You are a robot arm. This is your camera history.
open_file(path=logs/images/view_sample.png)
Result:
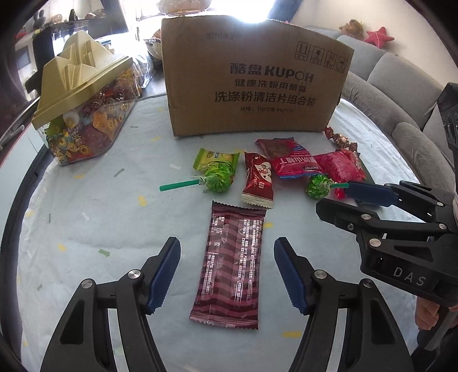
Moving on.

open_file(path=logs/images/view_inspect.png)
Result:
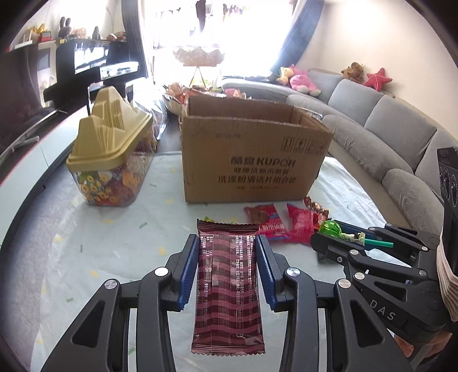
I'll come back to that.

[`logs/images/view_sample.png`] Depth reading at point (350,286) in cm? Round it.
6
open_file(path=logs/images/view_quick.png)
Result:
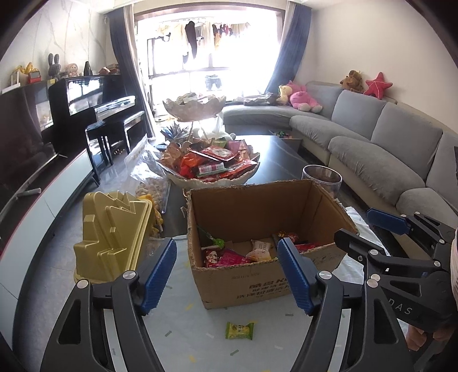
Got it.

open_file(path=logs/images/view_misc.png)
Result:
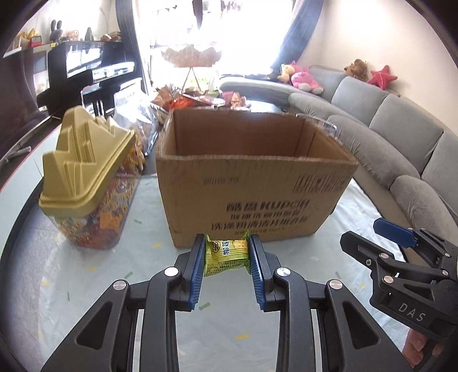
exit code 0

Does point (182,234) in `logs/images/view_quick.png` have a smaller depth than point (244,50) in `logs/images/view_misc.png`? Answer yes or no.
Yes.
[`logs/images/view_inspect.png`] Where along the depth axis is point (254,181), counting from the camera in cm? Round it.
28
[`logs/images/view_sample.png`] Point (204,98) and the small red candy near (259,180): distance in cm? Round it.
11
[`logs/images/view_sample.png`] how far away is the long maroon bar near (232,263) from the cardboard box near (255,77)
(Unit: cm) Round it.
18
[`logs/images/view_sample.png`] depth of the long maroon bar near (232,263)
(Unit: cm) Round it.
12
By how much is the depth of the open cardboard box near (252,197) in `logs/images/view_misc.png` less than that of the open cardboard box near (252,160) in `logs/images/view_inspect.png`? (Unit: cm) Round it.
7
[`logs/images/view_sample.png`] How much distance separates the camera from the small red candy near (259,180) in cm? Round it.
15
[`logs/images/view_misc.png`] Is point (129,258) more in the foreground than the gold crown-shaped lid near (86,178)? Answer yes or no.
No.
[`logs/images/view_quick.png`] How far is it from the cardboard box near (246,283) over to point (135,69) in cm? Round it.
268
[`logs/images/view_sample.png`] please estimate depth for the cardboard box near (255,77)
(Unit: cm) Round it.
16
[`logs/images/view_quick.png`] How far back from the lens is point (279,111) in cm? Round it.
168
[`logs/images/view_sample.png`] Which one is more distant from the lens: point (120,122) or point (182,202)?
point (120,122)
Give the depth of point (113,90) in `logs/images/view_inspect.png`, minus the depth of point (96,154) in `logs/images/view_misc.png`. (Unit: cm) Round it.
3
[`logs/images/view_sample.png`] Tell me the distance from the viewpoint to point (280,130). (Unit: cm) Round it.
23
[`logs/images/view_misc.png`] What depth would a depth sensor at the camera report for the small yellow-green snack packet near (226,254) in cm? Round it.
11
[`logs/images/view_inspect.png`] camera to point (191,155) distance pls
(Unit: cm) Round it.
23
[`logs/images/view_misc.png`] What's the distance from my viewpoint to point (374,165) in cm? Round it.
69
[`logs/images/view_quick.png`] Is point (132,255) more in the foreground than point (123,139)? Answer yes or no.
Yes.
